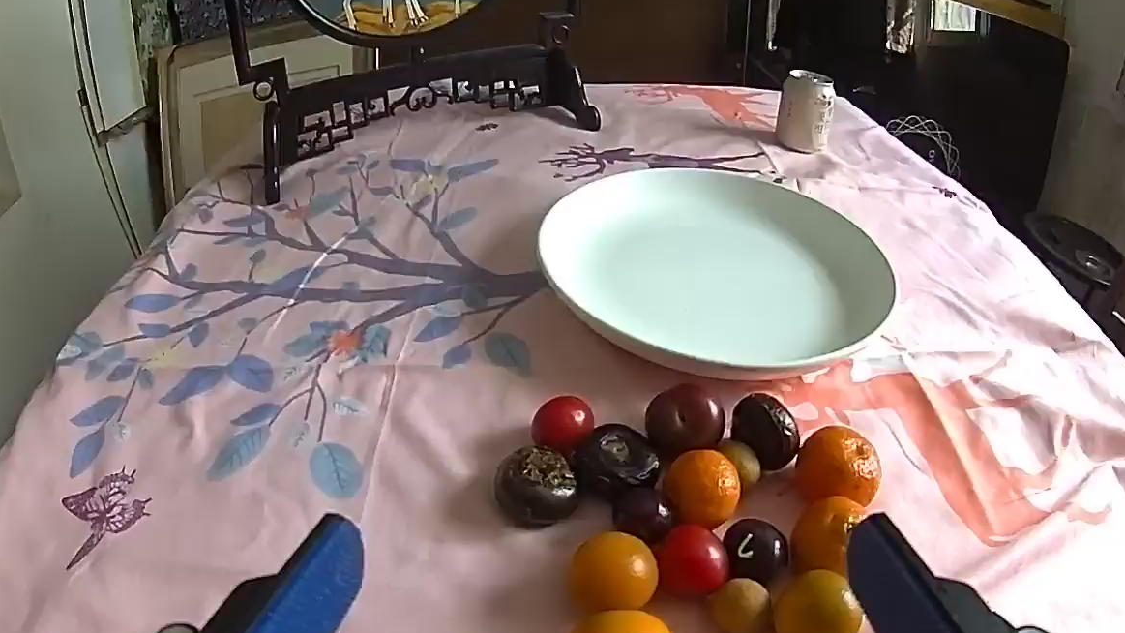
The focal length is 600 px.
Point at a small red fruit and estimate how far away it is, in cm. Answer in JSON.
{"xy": [564, 423], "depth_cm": 29.4}
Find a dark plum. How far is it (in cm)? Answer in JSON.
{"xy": [685, 416], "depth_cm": 28.8}
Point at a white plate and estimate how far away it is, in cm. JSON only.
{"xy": [854, 276], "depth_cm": 41.8}
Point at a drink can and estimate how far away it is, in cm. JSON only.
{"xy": [808, 111], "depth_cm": 62.3}
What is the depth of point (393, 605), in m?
0.233
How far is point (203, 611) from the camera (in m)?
0.212
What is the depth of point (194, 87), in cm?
115.5
